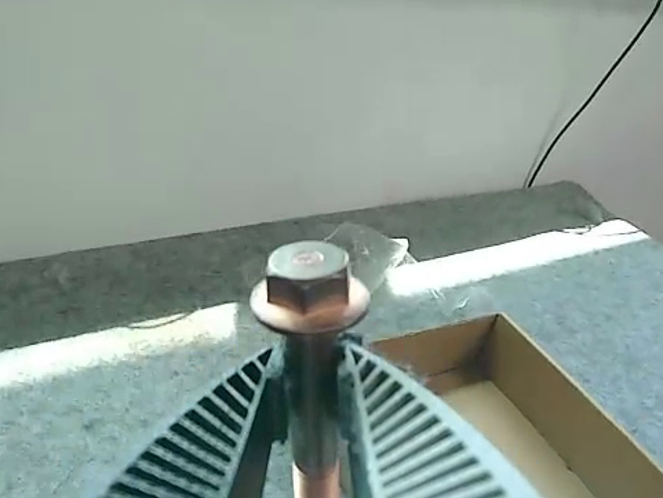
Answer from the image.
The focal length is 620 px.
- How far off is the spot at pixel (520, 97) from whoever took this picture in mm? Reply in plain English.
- About 669 mm from the camera.
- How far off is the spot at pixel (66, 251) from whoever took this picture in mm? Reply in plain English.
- About 488 mm from the camera.
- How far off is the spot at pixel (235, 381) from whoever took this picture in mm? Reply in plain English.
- About 120 mm from the camera.
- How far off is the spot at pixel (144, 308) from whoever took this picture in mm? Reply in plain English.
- About 459 mm from the camera.
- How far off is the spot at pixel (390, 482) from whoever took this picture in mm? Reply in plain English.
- About 91 mm from the camera.
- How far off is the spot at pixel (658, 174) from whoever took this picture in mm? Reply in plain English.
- About 893 mm from the camera.
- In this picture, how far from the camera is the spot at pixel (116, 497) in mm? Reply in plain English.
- About 90 mm.
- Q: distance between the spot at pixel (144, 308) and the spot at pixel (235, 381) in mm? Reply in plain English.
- Around 361 mm, point to point.
